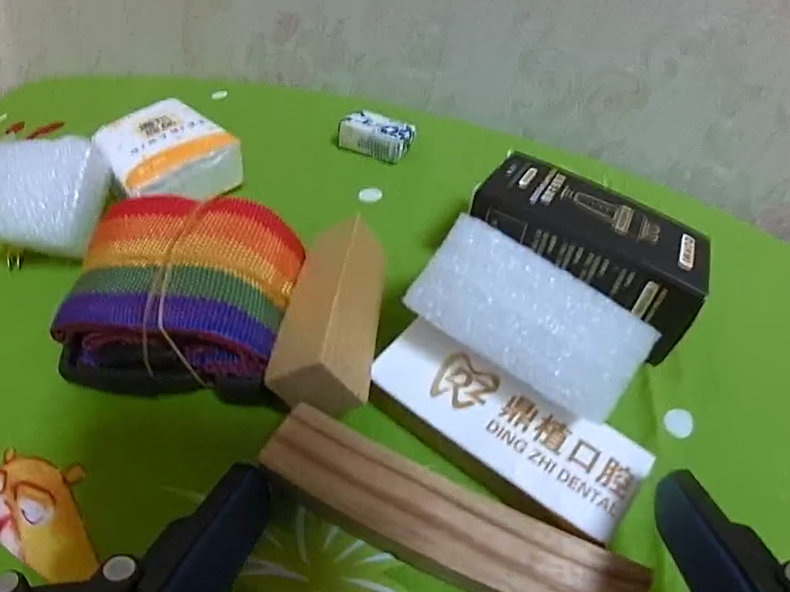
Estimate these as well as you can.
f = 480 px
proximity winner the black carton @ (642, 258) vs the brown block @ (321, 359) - the brown block
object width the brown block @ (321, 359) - 2.5 cm
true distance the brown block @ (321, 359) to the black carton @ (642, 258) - 9.9 cm
